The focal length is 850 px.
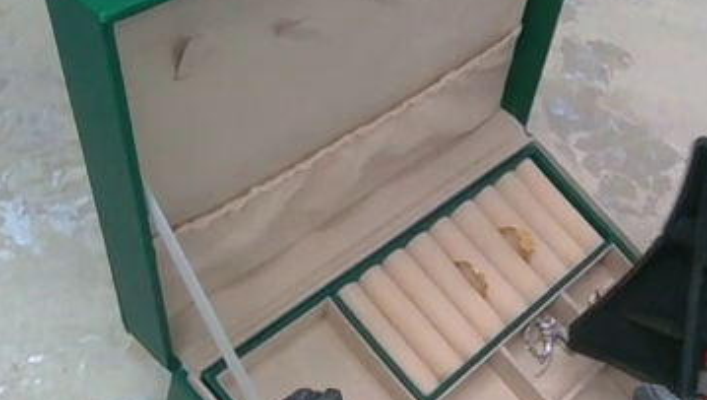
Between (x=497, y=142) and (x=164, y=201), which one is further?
(x=497, y=142)

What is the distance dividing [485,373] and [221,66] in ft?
0.63

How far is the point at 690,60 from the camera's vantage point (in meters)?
0.62

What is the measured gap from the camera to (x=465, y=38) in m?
0.39

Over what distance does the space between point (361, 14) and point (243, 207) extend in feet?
0.28

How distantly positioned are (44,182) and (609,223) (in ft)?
0.93

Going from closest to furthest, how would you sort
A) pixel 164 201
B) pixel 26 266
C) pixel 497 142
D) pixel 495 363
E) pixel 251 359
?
pixel 164 201, pixel 251 359, pixel 495 363, pixel 26 266, pixel 497 142

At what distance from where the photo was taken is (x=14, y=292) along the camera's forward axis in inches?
16.33

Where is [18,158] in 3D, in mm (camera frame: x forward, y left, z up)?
(449, 156, 19)

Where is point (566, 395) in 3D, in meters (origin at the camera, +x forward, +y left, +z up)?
(0.393, -0.102, -0.094)

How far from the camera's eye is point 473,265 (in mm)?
412

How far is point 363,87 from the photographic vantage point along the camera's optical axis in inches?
14.06

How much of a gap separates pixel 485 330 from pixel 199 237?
5.53 inches

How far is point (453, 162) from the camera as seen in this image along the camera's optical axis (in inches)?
17.17

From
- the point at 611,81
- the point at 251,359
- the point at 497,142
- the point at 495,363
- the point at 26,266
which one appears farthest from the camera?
the point at 611,81

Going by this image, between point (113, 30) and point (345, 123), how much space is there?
149mm

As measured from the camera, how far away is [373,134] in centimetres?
37.8

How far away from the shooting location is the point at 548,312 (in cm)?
41.8

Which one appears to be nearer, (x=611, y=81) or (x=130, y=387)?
(x=130, y=387)

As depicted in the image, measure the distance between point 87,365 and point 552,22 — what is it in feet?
0.88

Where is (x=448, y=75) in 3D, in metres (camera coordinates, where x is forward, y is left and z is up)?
(0.400, -0.045, 0.058)

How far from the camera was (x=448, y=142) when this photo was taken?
16.92 inches

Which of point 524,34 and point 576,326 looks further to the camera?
point 524,34
